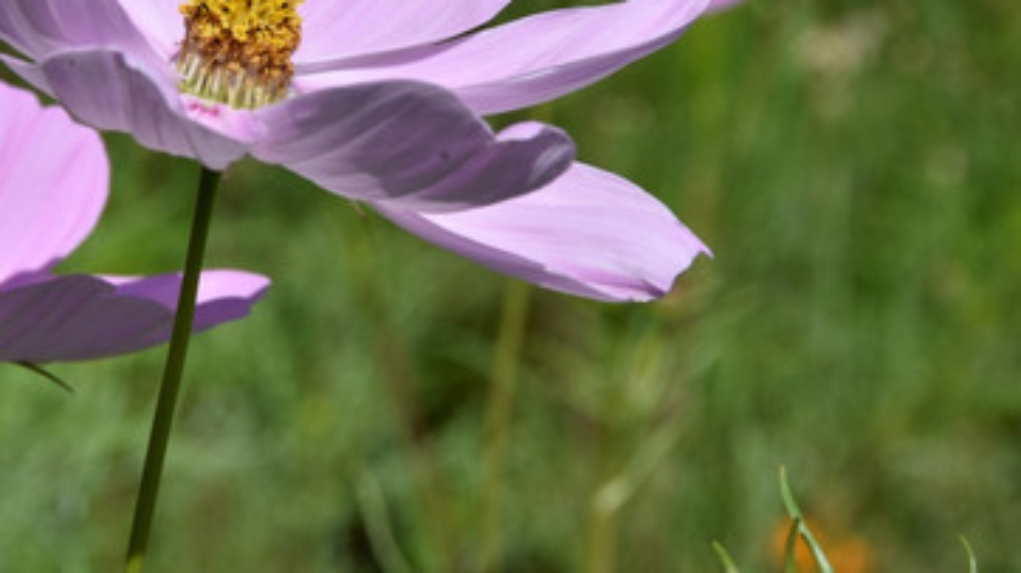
Is the flower disc floret located at (241, 38) at less than 50 centimetres from the camera? Yes or no? Answer: yes
Estimate the distance from the camera to the ruffled petal located at (542, 49). Answer: 24.1 centimetres, roughly.
depth of the spot at (526, 218) Answer: The camera is 23.0 centimetres from the spot at (526, 218).
Compute the depth of the spot at (215, 29) in camera coordinates. Answer: About 25.5 centimetres from the camera.
Can you tell how far the spot at (1, 134) is from the camera? Answer: Its depth is about 26.2 centimetres.
How far off is the spot at (297, 12) from whoever took this picture? Answer: It's roughly 26.6 centimetres from the lens.
